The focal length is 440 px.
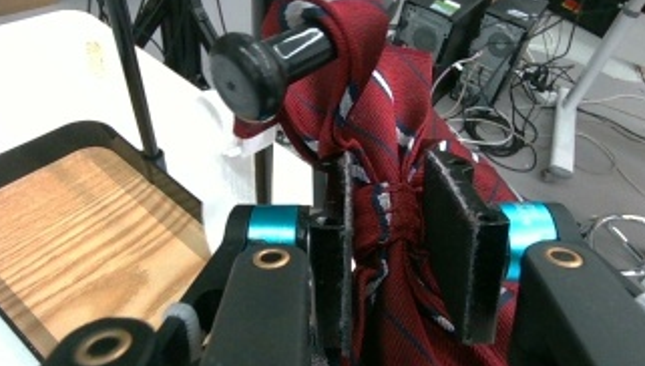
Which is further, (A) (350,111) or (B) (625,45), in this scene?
(B) (625,45)

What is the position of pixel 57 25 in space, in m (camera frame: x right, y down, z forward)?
(-0.258, -0.154, 0.432)

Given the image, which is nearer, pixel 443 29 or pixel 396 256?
pixel 396 256

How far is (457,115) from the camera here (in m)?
1.492

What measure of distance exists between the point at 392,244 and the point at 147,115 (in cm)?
18.4

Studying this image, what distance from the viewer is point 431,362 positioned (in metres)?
0.085

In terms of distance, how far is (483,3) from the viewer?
1.366 m

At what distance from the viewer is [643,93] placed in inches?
72.80

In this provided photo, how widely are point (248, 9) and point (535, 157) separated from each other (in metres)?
1.323

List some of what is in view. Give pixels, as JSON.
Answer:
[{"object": "red striped tie", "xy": [360, 121]}]

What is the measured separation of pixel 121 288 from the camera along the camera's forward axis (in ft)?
0.740

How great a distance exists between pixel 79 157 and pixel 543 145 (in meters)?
1.508

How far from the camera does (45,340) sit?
204 millimetres

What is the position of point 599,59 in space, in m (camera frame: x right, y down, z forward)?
(0.894, -0.399, 1.349)

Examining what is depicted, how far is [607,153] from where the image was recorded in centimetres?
150.5

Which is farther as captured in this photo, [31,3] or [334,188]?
[31,3]

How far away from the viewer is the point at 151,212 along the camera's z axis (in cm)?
25.8

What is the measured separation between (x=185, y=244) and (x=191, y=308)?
0.628 ft
